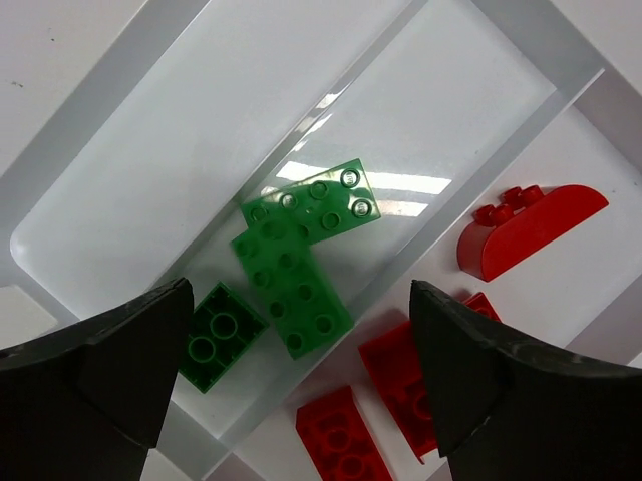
From the camera's view, which side of the green lego at pixel (224, 326) faces away from the red lego at pixel (507, 232), left or right, so a sideways reach there won't hit the red lego at pixel (507, 232)?
left
If sunlight bounced off a mirror at the red lego at pixel (507, 232) and landed on the green lego at pixel (224, 326), which way in the frame would the reflected light travel, right or left?
left
